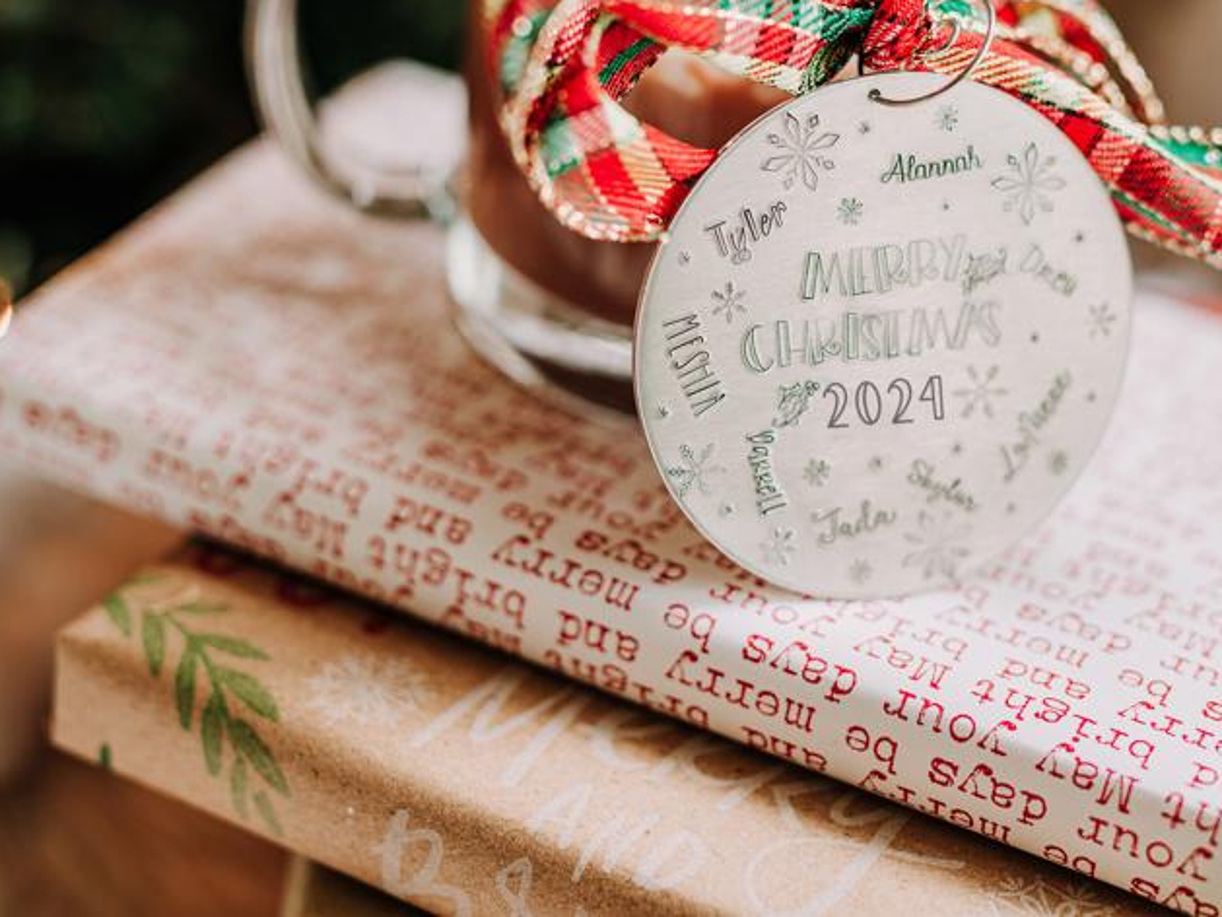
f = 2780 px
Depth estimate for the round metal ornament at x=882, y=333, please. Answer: 41.4 cm.
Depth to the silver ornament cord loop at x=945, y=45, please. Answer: 40.9 cm.
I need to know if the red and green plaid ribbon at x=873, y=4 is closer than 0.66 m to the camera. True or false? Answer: True.
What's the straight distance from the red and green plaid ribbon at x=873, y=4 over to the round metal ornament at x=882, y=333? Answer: 4.9 cm.
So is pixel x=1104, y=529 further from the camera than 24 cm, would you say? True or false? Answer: True.
